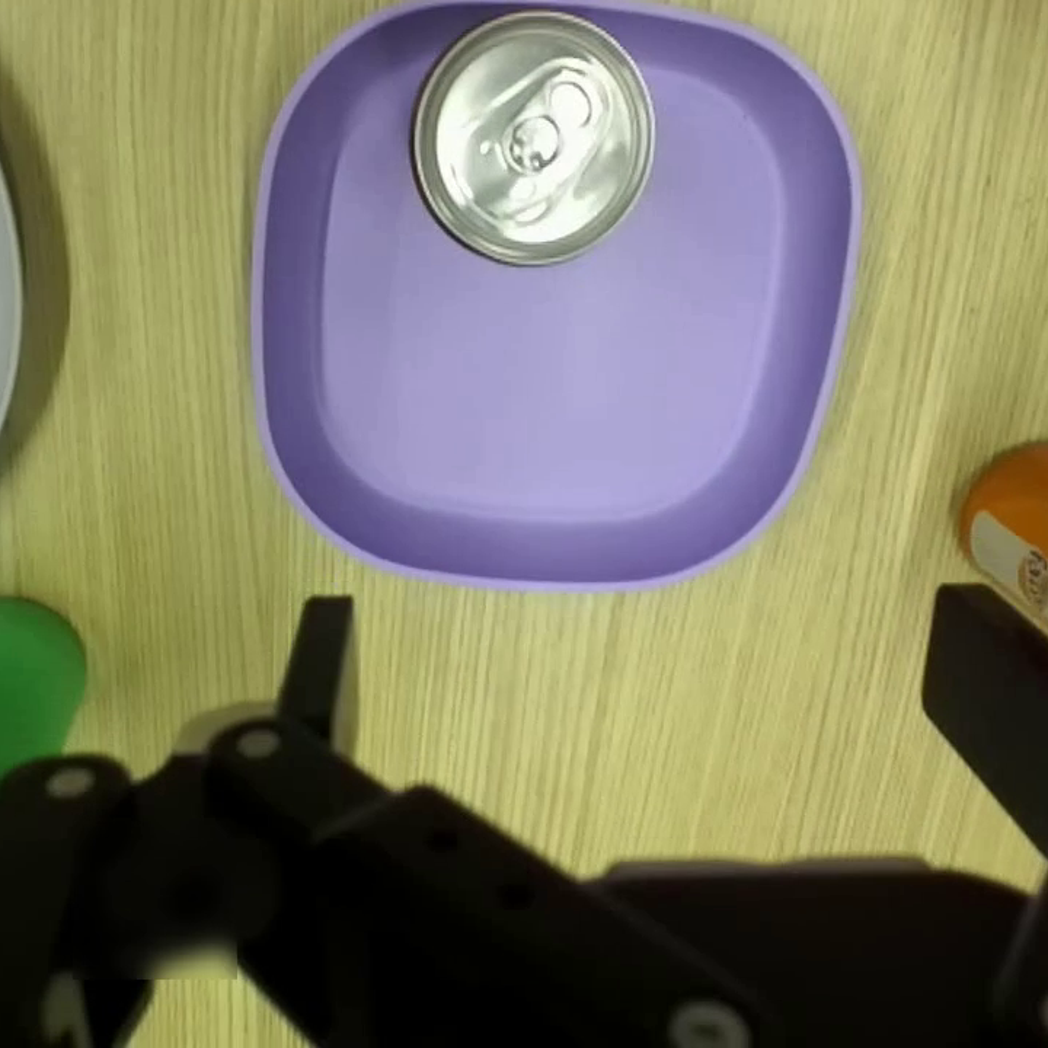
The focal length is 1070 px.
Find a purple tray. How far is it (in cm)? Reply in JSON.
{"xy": [540, 424], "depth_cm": 37.2}
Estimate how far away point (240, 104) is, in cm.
33.8
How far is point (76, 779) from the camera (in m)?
0.108
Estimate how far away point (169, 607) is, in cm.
39.8
